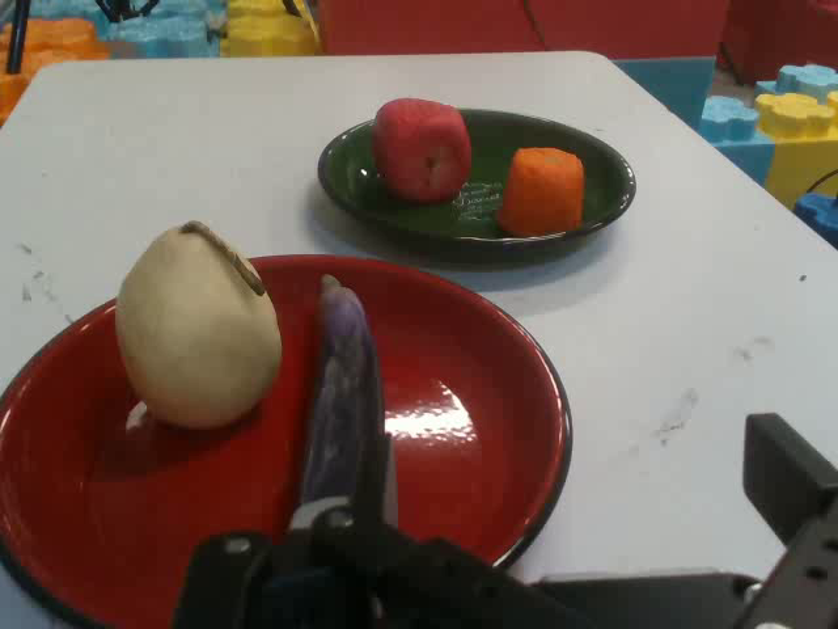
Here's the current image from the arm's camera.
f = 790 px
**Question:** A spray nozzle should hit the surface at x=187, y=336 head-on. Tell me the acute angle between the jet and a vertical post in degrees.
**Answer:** 61

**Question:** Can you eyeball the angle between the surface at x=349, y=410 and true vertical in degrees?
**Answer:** 83

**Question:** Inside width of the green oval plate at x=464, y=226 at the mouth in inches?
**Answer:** 8

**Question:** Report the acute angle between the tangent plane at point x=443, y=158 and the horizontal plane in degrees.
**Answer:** 85

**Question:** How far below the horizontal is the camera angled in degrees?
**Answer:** 35

